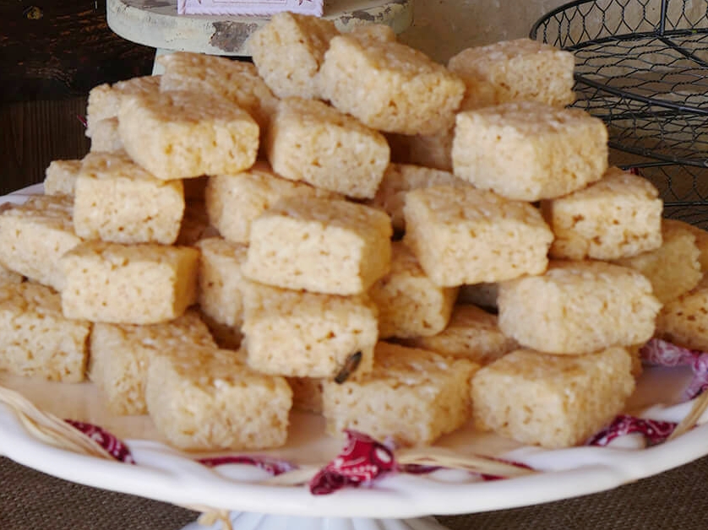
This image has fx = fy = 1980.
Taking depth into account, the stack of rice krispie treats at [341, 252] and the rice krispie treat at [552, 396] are 8.8 centimeters apart.
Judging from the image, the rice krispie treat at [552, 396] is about 5.7 centimeters long.
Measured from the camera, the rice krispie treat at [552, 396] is 68.2 centimeters away.
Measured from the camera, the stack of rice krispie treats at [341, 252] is 69.6 centimeters away.
